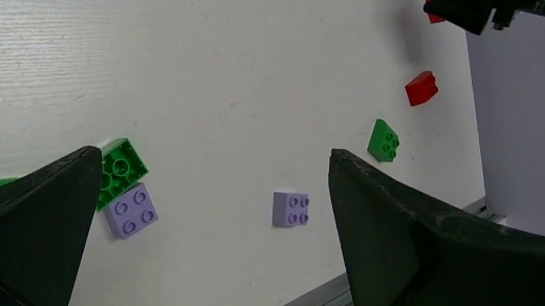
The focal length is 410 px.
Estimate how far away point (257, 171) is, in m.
0.409
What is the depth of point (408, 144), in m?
0.583
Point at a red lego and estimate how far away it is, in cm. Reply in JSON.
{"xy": [420, 88], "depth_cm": 58.4}
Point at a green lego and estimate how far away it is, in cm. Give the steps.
Pixel: (384, 143)
Endpoints: (378, 161), (389, 128)
Span in pixels = √((389 − 378)² + (161 − 128)²) = 35 px
Physical span ≈ 4.4 cm
Depth = focal length × physical span / span in pixels = 410 × 4.4 / 35 = 51.5 cm
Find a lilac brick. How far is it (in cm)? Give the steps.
Pixel: (129, 214)
Endpoints: (110, 226), (150, 199)
Span in pixels = √((150 − 110)² + (226 − 199)²) = 48 px
Physical span ≈ 3.5 cm
Depth = focal length × physical span / span in pixels = 410 × 3.5 / 48 = 29.9 cm
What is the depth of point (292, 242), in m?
0.432
